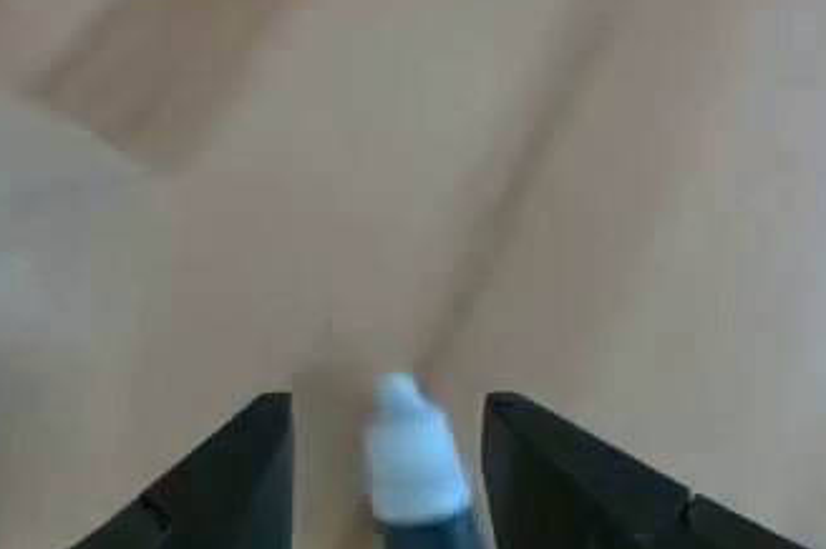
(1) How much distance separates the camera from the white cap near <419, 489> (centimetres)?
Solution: Roughly 13.9 centimetres
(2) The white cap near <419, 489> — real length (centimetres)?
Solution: Roughly 2.8 centimetres
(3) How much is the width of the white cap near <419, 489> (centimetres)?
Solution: Roughly 1.6 centimetres
